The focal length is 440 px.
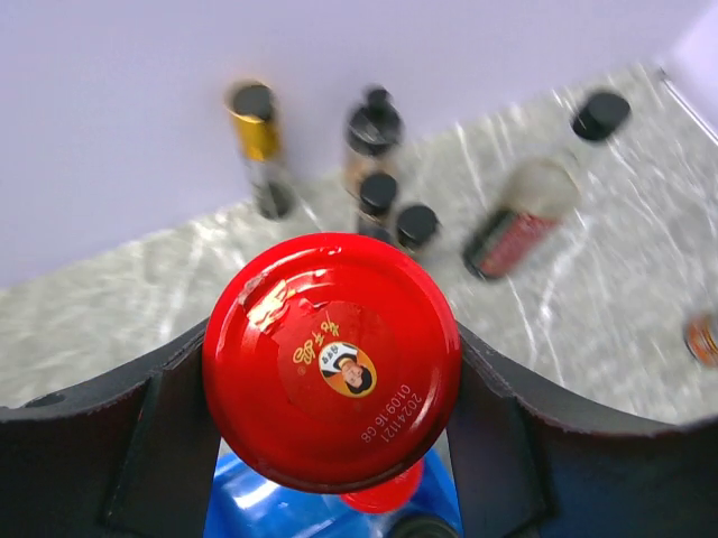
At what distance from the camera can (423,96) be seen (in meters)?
0.511

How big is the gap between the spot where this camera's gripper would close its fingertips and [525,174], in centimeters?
28.2

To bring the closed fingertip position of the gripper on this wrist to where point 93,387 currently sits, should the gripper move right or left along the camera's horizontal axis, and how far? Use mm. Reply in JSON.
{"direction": "left", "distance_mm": 45}

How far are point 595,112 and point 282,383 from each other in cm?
28.3

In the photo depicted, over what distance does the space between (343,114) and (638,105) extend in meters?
0.452

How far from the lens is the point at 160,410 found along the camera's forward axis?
8.8cm

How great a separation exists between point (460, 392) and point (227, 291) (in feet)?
0.218

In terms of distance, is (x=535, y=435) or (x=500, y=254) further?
(x=500, y=254)

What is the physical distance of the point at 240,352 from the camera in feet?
0.354

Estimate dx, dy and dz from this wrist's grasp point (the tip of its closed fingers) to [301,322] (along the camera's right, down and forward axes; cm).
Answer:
(-0.8, -0.5, -4.0)

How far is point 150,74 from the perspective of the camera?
1.109 ft

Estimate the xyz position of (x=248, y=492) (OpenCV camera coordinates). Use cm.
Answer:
(-10.1, 20.6, 40.6)

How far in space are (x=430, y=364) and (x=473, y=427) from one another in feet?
0.058

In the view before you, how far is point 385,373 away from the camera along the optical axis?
0.109m

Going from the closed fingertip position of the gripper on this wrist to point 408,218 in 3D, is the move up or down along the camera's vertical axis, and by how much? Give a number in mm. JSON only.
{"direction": "up", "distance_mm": 68}

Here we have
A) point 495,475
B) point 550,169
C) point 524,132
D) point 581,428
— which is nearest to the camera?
point 581,428

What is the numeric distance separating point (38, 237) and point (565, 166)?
490 mm

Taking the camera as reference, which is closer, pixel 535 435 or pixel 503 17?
pixel 535 435

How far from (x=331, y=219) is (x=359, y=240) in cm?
41.6

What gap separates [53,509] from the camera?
2.43 inches

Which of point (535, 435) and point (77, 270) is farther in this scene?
point (77, 270)

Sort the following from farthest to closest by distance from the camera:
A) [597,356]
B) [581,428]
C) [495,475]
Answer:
1. [597,356]
2. [495,475]
3. [581,428]

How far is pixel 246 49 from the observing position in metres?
0.356

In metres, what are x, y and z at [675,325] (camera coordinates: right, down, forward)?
(0.367, 0.062, 0.501)

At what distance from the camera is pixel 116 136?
37.3 centimetres

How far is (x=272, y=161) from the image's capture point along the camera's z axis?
1.411 ft

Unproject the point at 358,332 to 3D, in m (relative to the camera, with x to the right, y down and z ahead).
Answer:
(0.000, 0.015, 0.110)
